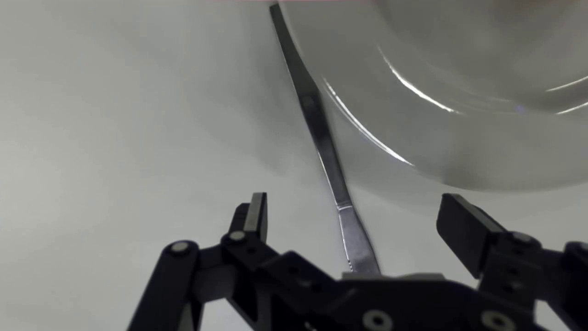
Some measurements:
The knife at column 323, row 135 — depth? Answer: about 0.171 m
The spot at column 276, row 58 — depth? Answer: about 0.156 m
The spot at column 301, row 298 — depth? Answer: about 0.079 m
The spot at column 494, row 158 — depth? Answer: about 0.161 m
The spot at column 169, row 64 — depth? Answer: about 0.154 m
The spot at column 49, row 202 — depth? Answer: about 0.174 m
